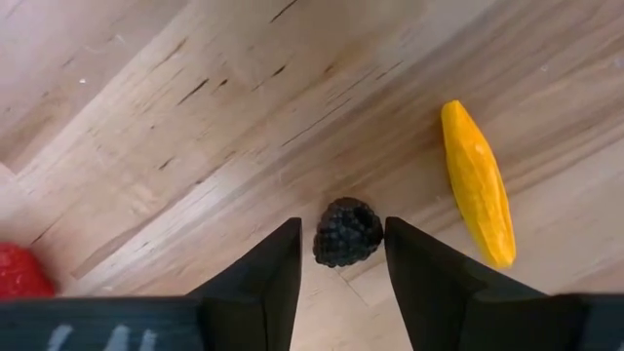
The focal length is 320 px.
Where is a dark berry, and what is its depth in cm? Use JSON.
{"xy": [347, 232], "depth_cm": 10.8}
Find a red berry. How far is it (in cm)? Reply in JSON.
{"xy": [18, 273], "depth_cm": 12.4}
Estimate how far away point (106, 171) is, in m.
0.123
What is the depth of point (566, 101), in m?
0.106
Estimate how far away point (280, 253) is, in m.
0.076
